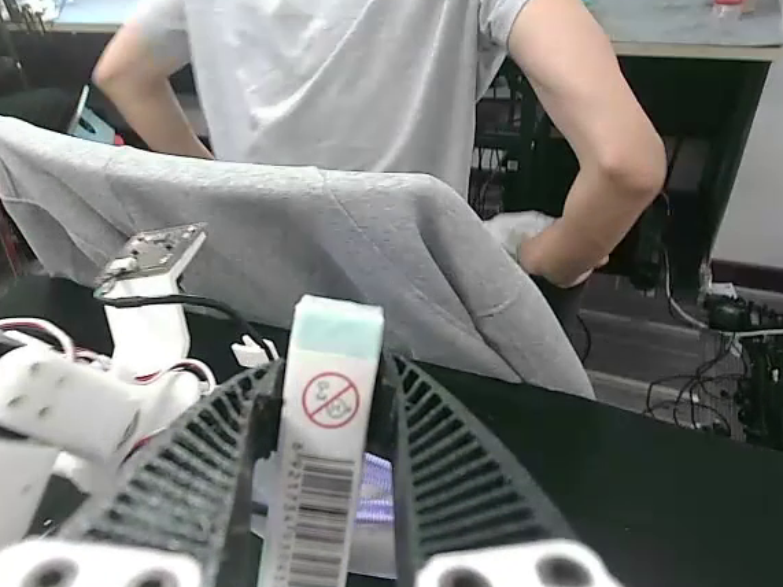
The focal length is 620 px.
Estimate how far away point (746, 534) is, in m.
0.425
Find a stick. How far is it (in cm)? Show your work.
Position in the image: (320, 473)
Edge pixels: (277, 448), (362, 461)
Size in the image = sqrt((362 - 277)**2 + (461 - 448)**2) = 86 px
True size ~ 1.8 cm
Distance = focal length * true size / size in the image = 620 * 1.8 / 86 = 13.0 cm
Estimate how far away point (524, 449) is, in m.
0.495
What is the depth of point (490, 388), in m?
0.548
